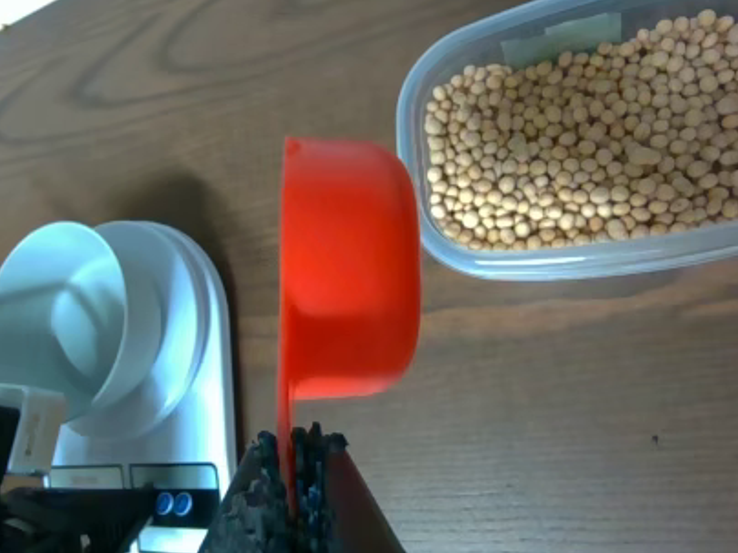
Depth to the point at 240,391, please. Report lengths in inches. 14.3
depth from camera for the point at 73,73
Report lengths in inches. 18.5
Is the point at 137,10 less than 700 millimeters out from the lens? yes
